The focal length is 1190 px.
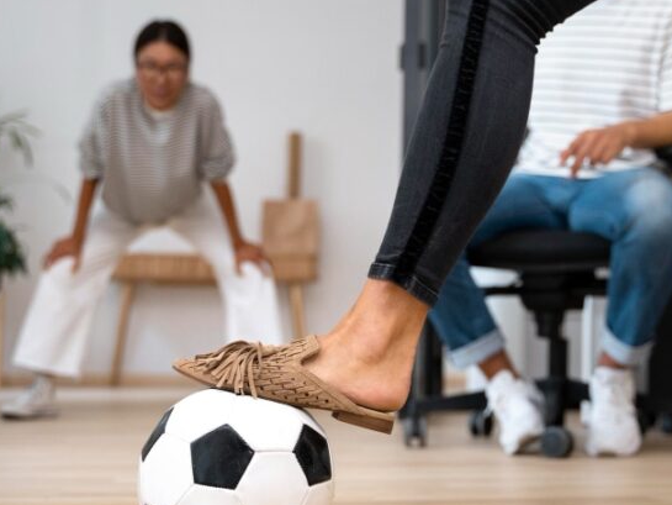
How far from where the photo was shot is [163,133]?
3.80 metres

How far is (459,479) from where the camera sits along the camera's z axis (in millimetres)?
1966

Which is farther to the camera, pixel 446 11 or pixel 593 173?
pixel 593 173

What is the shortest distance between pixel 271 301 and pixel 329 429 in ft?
2.41

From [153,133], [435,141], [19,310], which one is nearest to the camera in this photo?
[435,141]

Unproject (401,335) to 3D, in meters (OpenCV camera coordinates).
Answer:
(0.06, 0.08, 1.10)

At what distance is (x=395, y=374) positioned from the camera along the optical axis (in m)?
1.11

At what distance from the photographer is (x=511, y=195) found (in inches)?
101

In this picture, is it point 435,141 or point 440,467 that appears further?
point 440,467

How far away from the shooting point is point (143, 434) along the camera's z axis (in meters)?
3.05

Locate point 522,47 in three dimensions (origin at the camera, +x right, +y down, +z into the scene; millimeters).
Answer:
(170, -187, 1090)

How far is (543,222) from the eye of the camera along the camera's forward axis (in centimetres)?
258

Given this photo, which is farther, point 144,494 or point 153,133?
point 153,133

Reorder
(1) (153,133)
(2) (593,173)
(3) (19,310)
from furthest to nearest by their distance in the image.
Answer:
(3) (19,310)
(1) (153,133)
(2) (593,173)

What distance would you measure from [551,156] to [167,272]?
139 inches

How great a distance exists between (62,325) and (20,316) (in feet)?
8.46

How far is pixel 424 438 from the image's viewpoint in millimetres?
2642

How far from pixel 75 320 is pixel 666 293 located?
6.37 ft

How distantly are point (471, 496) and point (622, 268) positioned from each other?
2.98 feet

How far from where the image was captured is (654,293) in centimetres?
248

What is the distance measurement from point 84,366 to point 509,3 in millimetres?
5322

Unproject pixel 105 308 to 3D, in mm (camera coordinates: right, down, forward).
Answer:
(-1182, 285, 6138)

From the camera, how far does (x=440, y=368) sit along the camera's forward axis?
3.33 m
